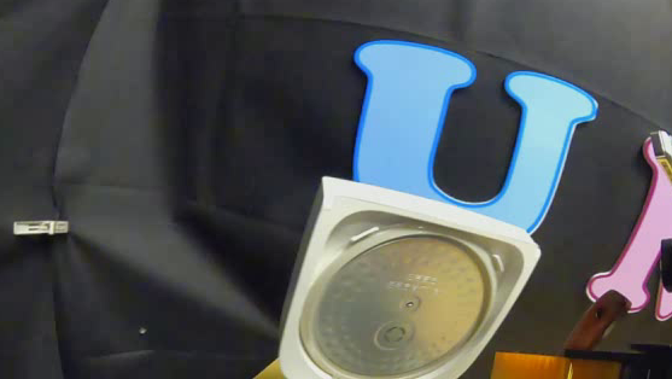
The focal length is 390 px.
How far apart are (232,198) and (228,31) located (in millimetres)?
337

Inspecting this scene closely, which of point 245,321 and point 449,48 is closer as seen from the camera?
point 449,48

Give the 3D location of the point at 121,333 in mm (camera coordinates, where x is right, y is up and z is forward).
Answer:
(-425, -301, 624)

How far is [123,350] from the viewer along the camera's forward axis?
0.624 meters

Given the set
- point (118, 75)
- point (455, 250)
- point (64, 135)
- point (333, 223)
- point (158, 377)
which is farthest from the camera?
point (158, 377)

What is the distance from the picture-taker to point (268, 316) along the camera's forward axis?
0.710 metres

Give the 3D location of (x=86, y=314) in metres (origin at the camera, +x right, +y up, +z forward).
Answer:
(-0.460, -0.234, 0.566)

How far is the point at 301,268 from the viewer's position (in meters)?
0.316

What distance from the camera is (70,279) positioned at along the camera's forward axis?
546 mm

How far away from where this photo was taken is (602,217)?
0.470 metres

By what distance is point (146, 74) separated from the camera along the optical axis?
62.0 centimetres

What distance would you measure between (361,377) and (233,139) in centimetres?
46.5

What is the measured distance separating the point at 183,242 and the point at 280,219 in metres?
0.206

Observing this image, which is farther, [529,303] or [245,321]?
[245,321]

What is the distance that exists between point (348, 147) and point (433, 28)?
247 millimetres

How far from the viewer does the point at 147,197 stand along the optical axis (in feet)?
2.151

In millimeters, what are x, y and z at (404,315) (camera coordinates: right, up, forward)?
(71, -141, 365)

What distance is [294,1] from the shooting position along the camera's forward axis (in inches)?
22.17

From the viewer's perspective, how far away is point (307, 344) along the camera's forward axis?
34.8 cm

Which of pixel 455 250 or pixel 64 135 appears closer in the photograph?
pixel 455 250

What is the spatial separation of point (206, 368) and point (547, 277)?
0.728 meters

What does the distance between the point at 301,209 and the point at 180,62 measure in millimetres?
378

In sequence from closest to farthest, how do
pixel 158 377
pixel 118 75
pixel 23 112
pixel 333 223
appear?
pixel 333 223, pixel 23 112, pixel 118 75, pixel 158 377
